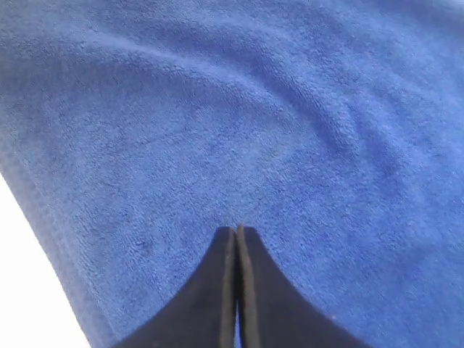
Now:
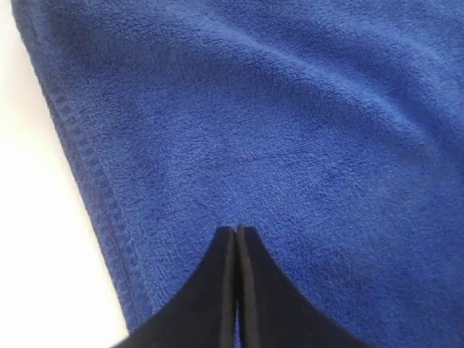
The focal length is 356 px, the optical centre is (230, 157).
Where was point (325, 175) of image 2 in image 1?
[207, 146]
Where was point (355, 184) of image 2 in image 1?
[232, 150]
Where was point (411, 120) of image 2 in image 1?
[270, 92]
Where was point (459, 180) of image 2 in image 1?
[314, 134]
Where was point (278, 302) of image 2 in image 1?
on the gripper
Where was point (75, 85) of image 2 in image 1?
out of view
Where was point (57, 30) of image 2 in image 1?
out of view
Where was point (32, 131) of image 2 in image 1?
out of view
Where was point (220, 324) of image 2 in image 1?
on the gripper
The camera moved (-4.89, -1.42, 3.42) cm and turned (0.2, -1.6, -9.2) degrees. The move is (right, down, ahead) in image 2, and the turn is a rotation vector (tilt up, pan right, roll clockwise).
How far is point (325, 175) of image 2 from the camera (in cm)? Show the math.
In image 1: (207, 146)
Lens distortion: small
With the camera's turn undone = (207, 146) rotated by (-0.2, 1.6, 9.2) degrees = (219, 145)
Shift in x = 219 - 325 = -106 px
Pixels from centre = 219 - 230 = -11 px
Depth = (focal length × move right - pixels from centre × move ahead) / shift = (356 × (-4.89) - (-11) × 3.42) / (-106) = (-1740.84 - (-37.62)) / (-106) = -1703.22 / (-106) = 16.1 cm
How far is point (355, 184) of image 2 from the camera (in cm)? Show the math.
In image 1: (232, 150)
Lens distortion: small
With the camera's turn undone = (232, 150) rotated by (-0.2, 1.6, 9.2) degrees = (243, 152)
Shift in x = 243 - 355 = -112 px
Pixels from centre = 243 - 230 = 13 px
Depth = (focal length × move right - pixels from centre × move ahead) / shift = (356 × (-4.89) - 13 × 3.42) / (-112) = (-1740.84 - 44.46) / (-112) = -1785.3 / (-112) = 15.9 cm
